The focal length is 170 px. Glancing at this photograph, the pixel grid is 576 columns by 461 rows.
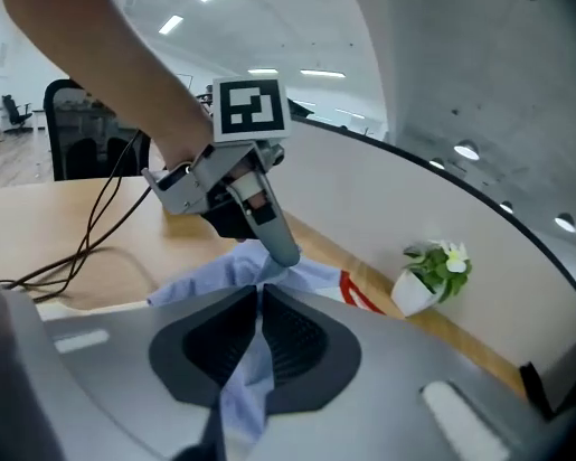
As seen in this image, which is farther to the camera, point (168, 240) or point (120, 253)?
point (168, 240)

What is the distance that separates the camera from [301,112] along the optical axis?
35.15 inches

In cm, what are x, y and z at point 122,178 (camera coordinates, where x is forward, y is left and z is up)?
(26.9, 38.1, 10.9)

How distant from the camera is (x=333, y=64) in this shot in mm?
3311

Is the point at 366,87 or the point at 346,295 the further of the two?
the point at 366,87

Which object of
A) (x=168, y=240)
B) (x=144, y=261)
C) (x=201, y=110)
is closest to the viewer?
(x=201, y=110)

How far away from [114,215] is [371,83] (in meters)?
5.482

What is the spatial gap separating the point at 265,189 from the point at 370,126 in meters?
5.092

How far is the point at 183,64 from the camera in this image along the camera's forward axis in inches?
114.09

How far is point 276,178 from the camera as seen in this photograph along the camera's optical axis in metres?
0.450

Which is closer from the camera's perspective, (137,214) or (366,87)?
(137,214)

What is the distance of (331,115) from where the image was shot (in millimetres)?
4228

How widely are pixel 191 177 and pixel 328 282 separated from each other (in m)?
0.243

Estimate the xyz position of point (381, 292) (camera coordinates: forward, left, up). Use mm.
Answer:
(309, -180, -121)

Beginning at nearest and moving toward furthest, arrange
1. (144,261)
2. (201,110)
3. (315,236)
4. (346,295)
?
(201,110) < (144,261) < (346,295) < (315,236)

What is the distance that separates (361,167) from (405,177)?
0.293 feet

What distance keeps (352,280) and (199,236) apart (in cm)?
27.8

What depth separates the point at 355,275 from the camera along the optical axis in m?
0.326

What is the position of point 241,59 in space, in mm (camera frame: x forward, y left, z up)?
(3866, 1402, 5757)

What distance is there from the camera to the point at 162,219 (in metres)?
0.234

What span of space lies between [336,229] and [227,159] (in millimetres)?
327

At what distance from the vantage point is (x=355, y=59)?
2.942 m

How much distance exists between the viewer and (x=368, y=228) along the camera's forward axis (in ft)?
1.179
